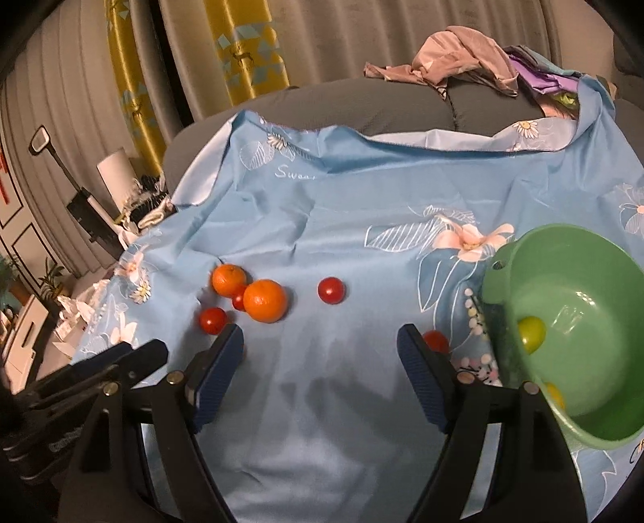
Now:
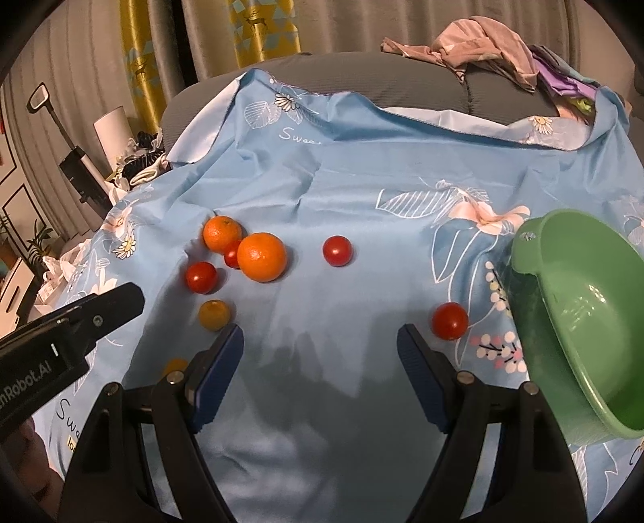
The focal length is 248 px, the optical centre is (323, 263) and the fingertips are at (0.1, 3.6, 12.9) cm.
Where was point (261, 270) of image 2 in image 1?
[265, 313]
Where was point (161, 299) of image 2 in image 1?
[180, 342]
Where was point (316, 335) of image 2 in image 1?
[318, 366]
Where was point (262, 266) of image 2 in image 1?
[265, 310]
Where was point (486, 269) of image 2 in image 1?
[465, 296]
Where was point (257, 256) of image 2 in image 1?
[260, 302]
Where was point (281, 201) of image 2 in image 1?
[279, 247]
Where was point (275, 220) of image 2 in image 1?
[275, 264]
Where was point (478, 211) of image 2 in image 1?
[462, 236]
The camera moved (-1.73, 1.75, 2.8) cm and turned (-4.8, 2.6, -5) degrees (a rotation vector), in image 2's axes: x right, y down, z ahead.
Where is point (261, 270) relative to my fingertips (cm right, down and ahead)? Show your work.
Match in image 1: (265, 313)
Lens distortion: too large to triangulate
Depth ≈ 20.4 cm
Right of the camera = (x − centre x) × depth ÷ focal length = (261 − 323) × 20.4 ÷ 248 = -5.1 cm
Down from the camera = (y − centre y) × depth ÷ focal length = (270 − 263) × 20.4 ÷ 248 = 0.6 cm
From the fingertips = (right, down, depth) − fingertips = (-5.1, 0.6, 20.4) − (0.1, 3.6, 12.9) = (-5.2, -3.0, 7.5) cm
Between the fingers? no
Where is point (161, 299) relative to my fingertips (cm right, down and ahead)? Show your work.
Match in image 1: (180, 342)
Lens distortion: too large to triangulate
Depth ≈ 18.1 cm
Right of the camera ≈ -14.1 cm
Down from the camera ≈ 3.2 cm
From the fingertips = (right, down, depth) − fingertips = (-14.1, 3.2, 18.1) − (0.1, 3.6, 12.9) = (-14.2, -0.4, 5.2) cm
Between the fingers? no
